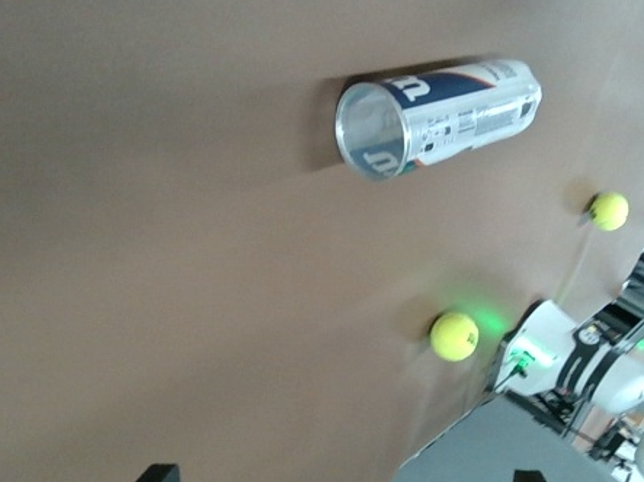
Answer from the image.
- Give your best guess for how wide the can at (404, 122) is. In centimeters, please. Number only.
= 6.7
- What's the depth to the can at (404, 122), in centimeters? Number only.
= 41.6
